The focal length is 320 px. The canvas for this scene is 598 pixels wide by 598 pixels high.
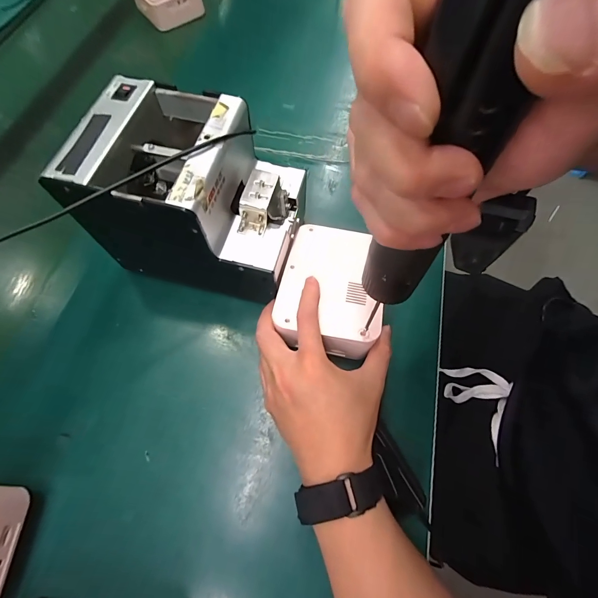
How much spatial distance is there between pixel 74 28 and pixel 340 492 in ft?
4.175

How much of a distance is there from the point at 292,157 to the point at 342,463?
37.8 centimetres

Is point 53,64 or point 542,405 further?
point 53,64

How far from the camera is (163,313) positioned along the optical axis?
362 millimetres

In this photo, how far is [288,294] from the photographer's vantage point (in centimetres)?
30.5

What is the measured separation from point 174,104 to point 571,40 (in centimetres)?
30.6

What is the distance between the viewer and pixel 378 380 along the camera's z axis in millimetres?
265

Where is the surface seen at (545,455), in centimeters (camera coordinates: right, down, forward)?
(23.6, 15.0, 30.7)

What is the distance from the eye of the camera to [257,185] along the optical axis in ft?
0.964

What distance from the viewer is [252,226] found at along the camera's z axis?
301mm

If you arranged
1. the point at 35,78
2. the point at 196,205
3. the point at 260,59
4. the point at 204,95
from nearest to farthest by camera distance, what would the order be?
the point at 196,205, the point at 204,95, the point at 260,59, the point at 35,78

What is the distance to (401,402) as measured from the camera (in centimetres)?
31.5

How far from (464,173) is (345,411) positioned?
0.628ft

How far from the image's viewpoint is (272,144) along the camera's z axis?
0.455m

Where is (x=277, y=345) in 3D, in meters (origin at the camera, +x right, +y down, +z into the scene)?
(-0.019, 0.040, 0.281)

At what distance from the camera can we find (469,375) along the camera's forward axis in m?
0.403

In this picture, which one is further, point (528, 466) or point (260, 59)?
point (260, 59)

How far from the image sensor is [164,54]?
0.598 m

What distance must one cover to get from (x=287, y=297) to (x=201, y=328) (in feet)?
0.379

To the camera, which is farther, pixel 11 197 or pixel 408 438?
pixel 11 197

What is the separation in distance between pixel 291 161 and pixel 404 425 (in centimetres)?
35.5

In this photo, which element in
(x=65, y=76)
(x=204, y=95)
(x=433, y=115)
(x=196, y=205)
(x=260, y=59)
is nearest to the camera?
(x=433, y=115)

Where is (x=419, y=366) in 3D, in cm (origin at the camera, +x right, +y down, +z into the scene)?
(12.2, 6.8, 32.6)
